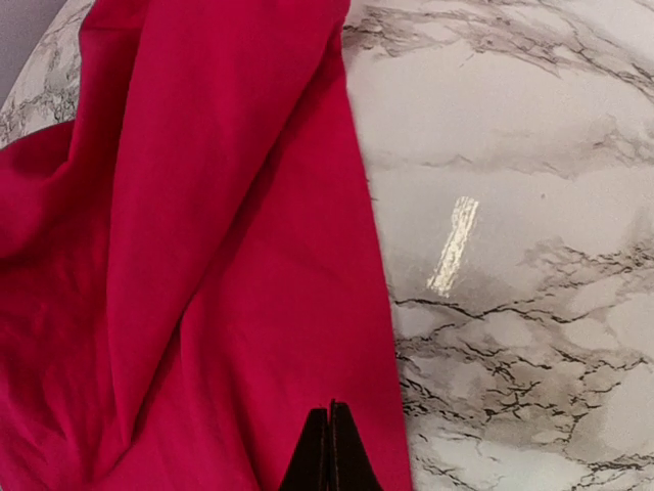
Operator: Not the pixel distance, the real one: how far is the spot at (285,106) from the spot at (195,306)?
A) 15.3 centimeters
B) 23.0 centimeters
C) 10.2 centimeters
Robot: C
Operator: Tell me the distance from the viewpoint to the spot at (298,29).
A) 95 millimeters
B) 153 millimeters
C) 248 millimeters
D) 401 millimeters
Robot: B
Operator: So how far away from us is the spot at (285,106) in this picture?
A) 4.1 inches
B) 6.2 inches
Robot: B
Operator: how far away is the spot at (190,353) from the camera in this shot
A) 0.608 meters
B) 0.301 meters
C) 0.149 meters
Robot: C
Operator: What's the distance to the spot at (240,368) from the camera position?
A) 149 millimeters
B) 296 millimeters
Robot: A
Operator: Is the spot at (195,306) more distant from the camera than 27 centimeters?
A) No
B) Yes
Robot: A
